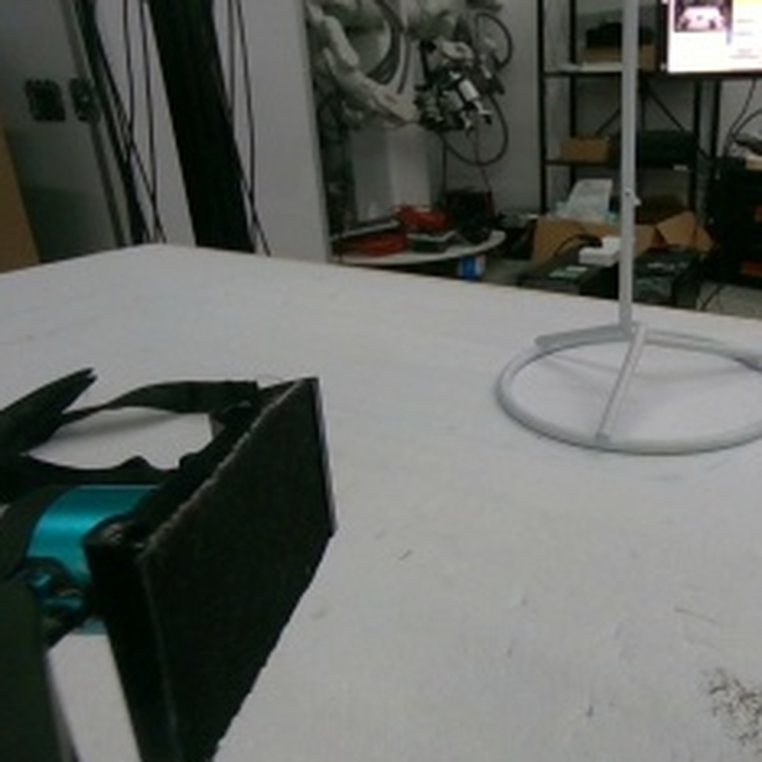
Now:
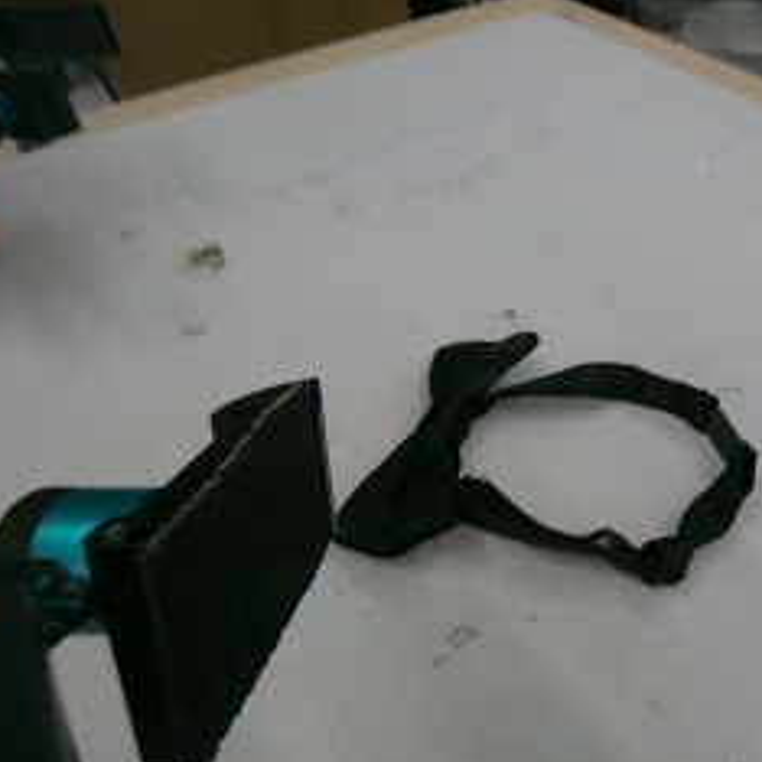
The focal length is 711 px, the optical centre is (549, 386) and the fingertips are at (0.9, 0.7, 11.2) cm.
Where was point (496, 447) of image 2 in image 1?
[54, 456]
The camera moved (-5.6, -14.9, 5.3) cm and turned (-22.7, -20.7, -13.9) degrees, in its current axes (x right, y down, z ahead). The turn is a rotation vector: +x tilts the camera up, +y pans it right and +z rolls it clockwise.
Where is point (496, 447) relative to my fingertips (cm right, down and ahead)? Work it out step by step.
Match in image 1: (54, 456)
Lens distortion: small
Corrected for the turn = (54, 456) rotated by (22.7, 20.7, 13.9) degrees = (382, 96)
Parallax in y = 96 - 447 = -351 px
Pixels from centre = 96 - 386 = -290 px
Depth = (focal length × move down - pixels from centre × move ahead) / parallax = (711 × (-14.9) - (-290) × 5.3) / (-351) = (-10593.9 - (-1537)) / (-351) = -9056.9 / (-351) = 25.8 cm
Right of the camera = (x - centre x) × depth / focal length = (496 - 549) × 25.8 / 711 = -1.9 cm
Down from the camera = (y - centre y) × depth / focal length = (447 - 386) × 25.8 / 711 = 2.2 cm
From the fingertips = (right, down, depth) - fingertips = (-1.9, 2.2, 25.8) - (0.9, 0.7, 11.2) = (-2.8, 1.5, 14.6) cm
Between the fingers? no
